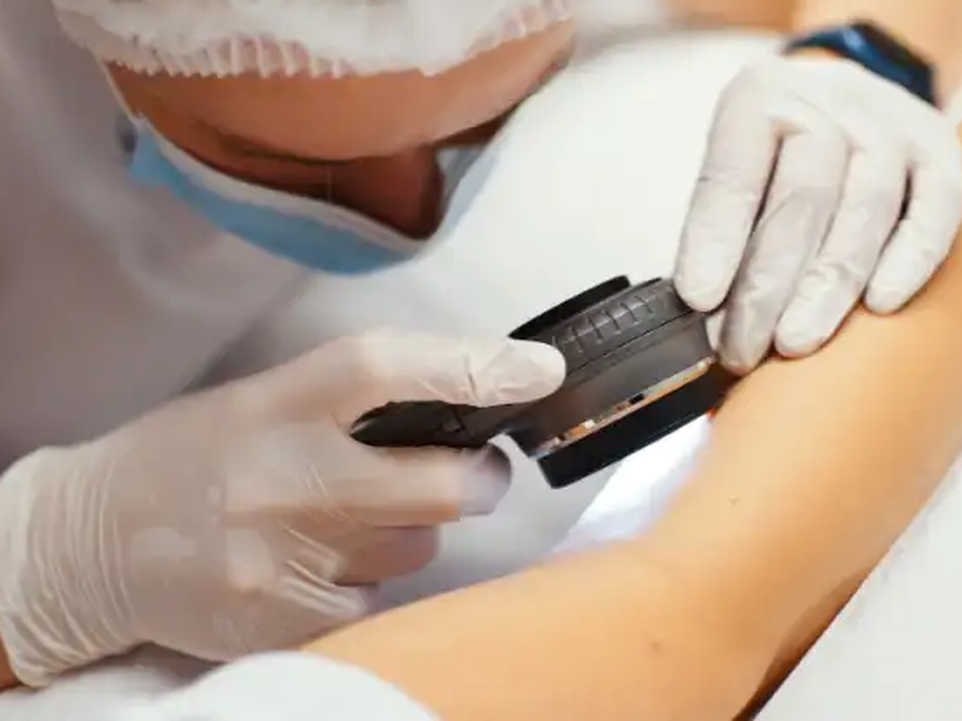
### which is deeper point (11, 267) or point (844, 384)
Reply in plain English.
That would be point (11, 267).

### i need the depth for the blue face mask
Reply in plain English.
About 0.711 m.

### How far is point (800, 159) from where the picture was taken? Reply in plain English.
0.663 m, roughly.

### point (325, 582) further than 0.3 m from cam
Yes.

